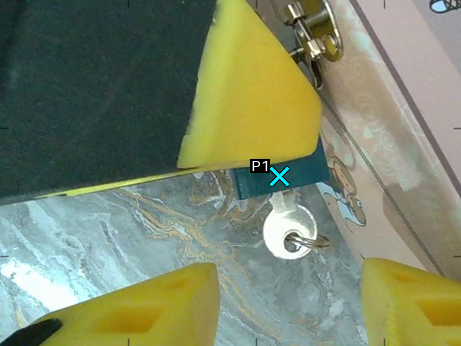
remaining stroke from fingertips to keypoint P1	9 millimeters
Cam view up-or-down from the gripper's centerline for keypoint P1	up
